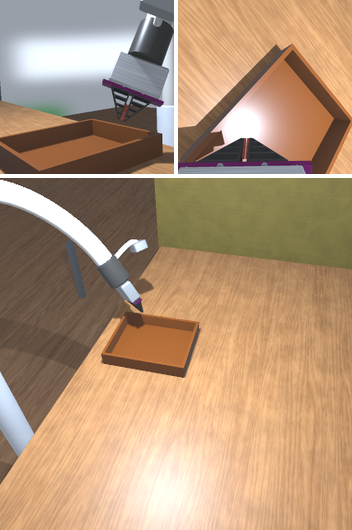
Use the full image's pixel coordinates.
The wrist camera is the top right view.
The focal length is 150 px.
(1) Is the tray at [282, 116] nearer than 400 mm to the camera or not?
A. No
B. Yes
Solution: B
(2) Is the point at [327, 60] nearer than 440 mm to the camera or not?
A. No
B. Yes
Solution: B
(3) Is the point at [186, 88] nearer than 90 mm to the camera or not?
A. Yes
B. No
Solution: B
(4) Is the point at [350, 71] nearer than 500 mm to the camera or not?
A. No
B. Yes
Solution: B
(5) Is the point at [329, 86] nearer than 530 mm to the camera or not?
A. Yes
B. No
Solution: A
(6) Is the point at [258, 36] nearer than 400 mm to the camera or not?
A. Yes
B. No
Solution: A
